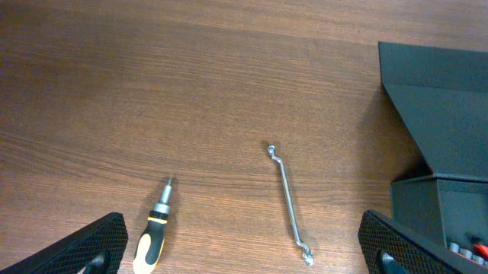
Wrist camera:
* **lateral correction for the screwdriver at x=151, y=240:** Left
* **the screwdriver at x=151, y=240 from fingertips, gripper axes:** 11.2 cm left, 17.1 cm down, 14.2 cm forward
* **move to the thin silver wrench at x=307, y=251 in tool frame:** 8.2 cm right, 20.0 cm down, 15.0 cm forward
